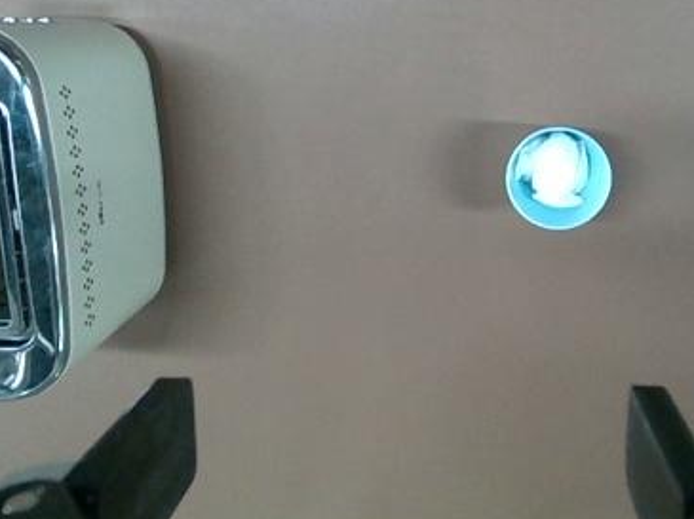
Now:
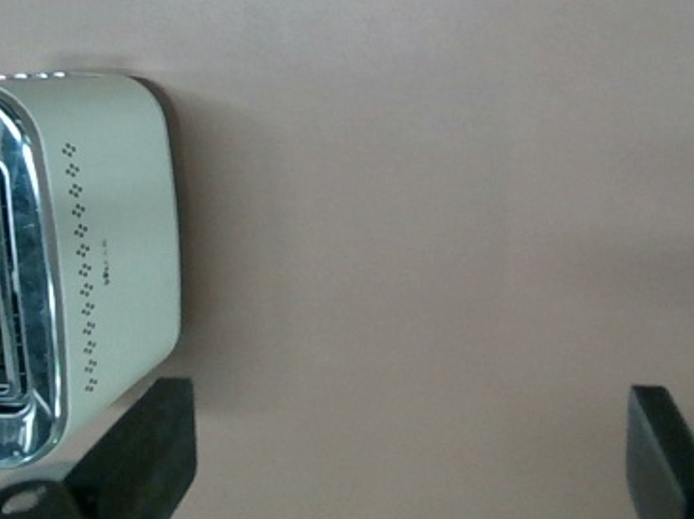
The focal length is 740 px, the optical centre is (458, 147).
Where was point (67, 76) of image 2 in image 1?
[52, 22]
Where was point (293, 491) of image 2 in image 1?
[277, 423]
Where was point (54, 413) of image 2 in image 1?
[57, 348]
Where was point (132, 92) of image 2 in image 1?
[117, 38]
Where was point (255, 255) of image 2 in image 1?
[239, 199]
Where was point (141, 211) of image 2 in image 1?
[130, 155]
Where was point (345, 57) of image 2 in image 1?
[327, 7]
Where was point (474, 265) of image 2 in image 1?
[451, 205]
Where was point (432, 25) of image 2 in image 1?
out of view
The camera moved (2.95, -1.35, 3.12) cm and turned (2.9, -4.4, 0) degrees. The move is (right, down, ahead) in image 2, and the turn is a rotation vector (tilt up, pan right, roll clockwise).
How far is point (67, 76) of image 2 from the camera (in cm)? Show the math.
In image 1: (52, 22)
Lens distortion: small
Corrected for the turn = (52, 22) rotated by (-2.9, 4.4, 0) degrees = (126, 64)
Disparity in x = 126 - 67 = 59 px
Pixels from centre = 126 - 458 = -332 px
Depth = (focal length * move right - pixels from centre * move ahead) / disparity = (740 * 2.95 - (-332) * 3.12) / 59 = (2183 - (-1035.84)) / 59 = 3218.84 / 59 = 54.6 cm
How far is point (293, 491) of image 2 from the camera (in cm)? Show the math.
In image 1: (277, 423)
Lens distortion: small
Corrected for the turn = (277, 423) rotated by (-2.9, 4.4, 0) degrees = (333, 462)
Disparity in x = 333 - 293 = 40 px
Pixels from centre = 333 - 458 = -125 px
Depth = (focal length * move right - pixels from centre * move ahead) / disparity = (740 * 2.95 - (-125) * 3.12) / 40 = (2183 - (-390)) / 40 = 2573 / 40 = 64.3 cm
